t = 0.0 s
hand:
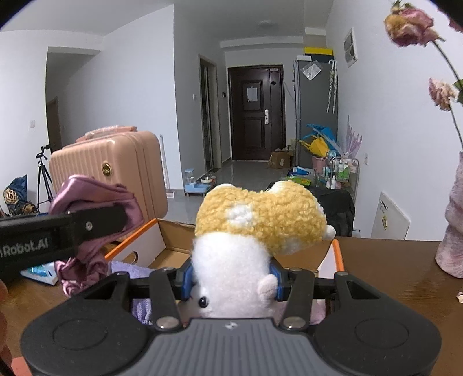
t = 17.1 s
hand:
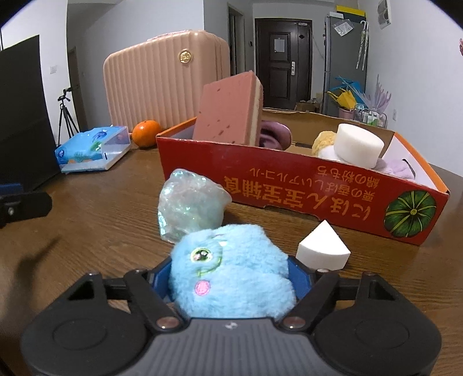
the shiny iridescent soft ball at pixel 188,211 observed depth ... 16.5 cm
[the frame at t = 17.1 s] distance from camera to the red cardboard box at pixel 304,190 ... 19.7 cm
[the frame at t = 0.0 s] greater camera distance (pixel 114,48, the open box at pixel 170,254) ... pixel 114,48
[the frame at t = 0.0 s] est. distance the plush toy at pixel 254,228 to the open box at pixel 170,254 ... 32.2 cm
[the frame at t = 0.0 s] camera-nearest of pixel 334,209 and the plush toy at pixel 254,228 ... the plush toy at pixel 254,228
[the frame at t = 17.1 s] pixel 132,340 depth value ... 4.5 cm
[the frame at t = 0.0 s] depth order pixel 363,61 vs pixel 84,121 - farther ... pixel 84,121
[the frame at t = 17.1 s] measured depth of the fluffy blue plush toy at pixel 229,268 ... 11.3 cm
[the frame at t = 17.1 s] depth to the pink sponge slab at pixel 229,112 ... 21.3 cm
